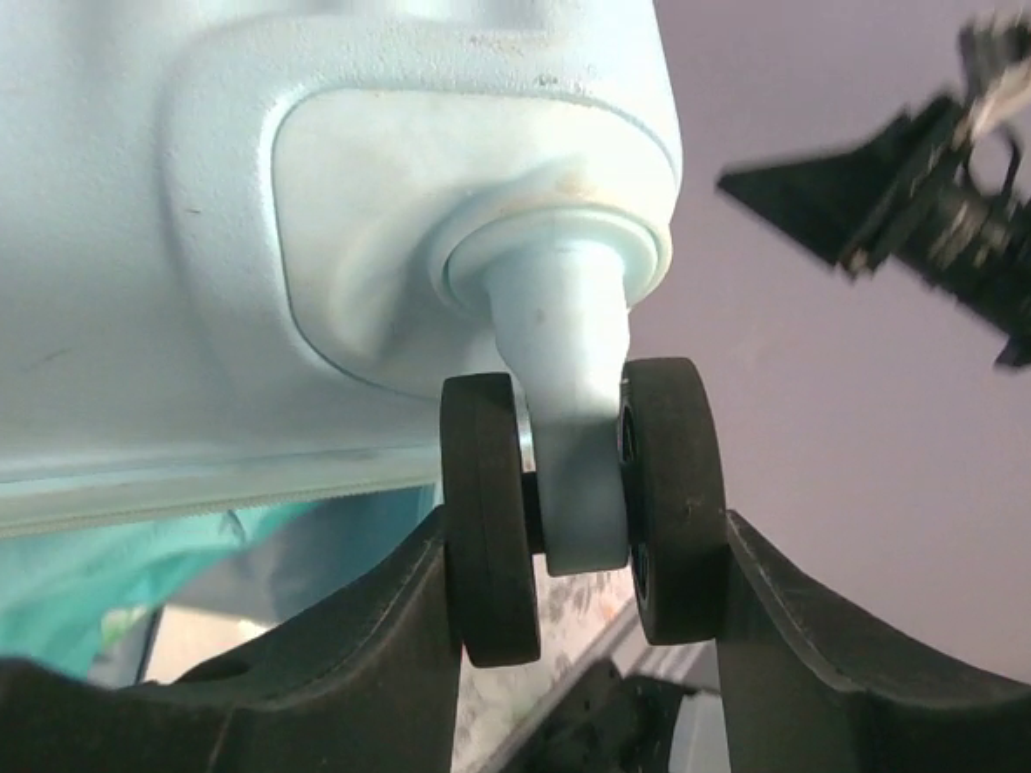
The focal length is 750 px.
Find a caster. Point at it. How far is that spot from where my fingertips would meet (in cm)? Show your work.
Where the fingertips would meet: at (596, 521), depth ≈ 14.9 cm
Caster: at (492, 515), depth ≈ 12.5 cm
Forward = object depth − fingertip depth = 12.5 − 14.9 = -2.4 cm
Right of the fingertips ≈ -1.7 cm
Down from the fingertips ≈ -0.4 cm
Straight-line distance = √(forward² + right² + down²) = √((-2.4)² + (-1.7)² + (-0.4)²) = 3.0 cm
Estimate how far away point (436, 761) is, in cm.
10.2
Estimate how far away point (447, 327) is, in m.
0.153
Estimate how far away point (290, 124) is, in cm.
11.2
